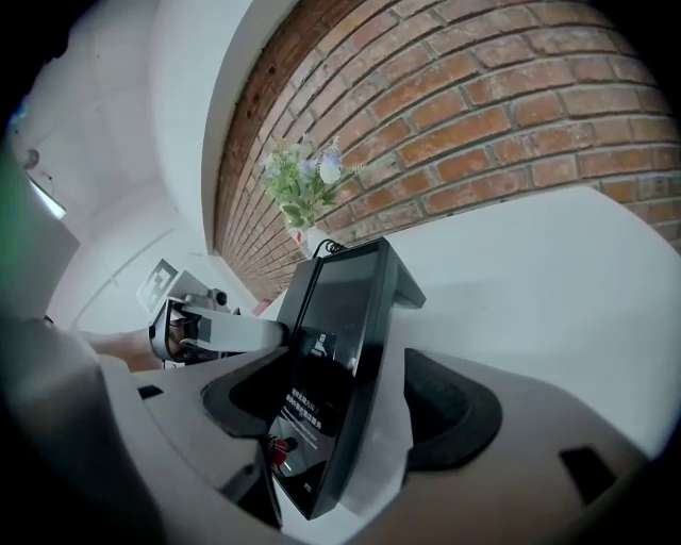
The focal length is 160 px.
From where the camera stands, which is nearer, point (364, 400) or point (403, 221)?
point (364, 400)

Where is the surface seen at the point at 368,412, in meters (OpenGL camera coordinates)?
(0.017, -0.093, -0.085)

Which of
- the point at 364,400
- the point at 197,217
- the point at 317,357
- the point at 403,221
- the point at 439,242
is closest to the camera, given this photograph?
the point at 364,400

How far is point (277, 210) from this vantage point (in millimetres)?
659

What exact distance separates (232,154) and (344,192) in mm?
648

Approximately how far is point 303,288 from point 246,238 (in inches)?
46.88

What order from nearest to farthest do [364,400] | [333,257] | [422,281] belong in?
[364,400], [333,257], [422,281]

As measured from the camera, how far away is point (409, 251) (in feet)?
0.990

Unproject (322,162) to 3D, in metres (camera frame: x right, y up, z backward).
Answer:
(-0.035, 0.197, -0.258)

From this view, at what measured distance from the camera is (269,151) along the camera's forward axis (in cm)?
47.3

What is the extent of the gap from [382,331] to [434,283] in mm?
139

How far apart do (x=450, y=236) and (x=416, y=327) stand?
0.196 m

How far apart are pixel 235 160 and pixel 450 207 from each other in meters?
0.896

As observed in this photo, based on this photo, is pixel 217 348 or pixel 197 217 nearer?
pixel 217 348

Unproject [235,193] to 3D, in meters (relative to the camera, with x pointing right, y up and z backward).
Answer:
(-0.613, 0.449, -0.774)

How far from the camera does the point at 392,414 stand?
11.0 centimetres

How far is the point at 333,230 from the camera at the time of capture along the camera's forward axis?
0.549m

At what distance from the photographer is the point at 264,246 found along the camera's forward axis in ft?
3.175

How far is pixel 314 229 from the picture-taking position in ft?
1.307

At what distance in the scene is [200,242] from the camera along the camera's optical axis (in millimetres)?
1726

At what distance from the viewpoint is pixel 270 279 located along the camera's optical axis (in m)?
1.288

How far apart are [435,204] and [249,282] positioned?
2.177 meters
